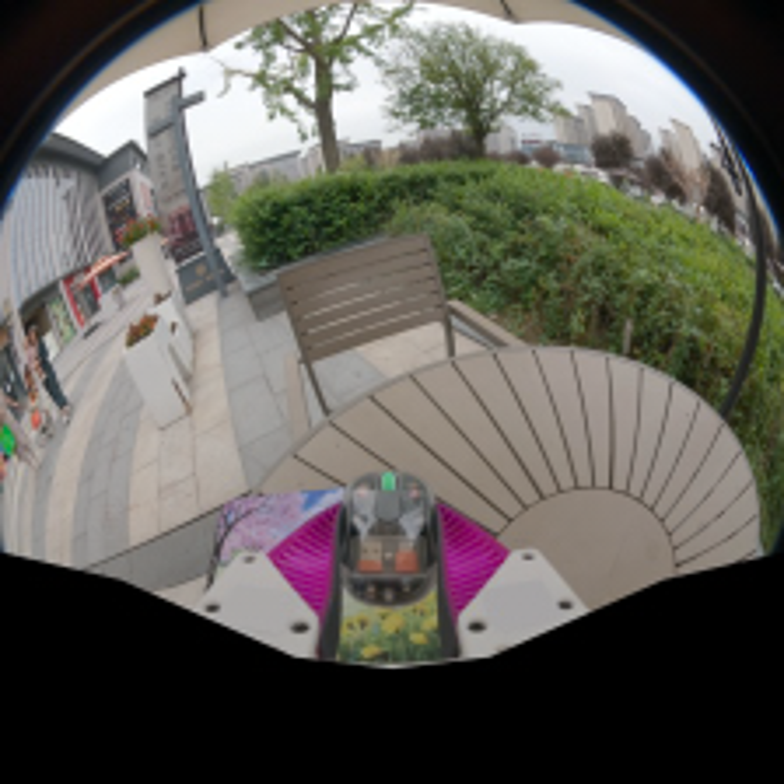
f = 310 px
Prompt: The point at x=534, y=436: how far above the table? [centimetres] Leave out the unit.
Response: 0.0

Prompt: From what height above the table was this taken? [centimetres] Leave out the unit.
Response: 31.1

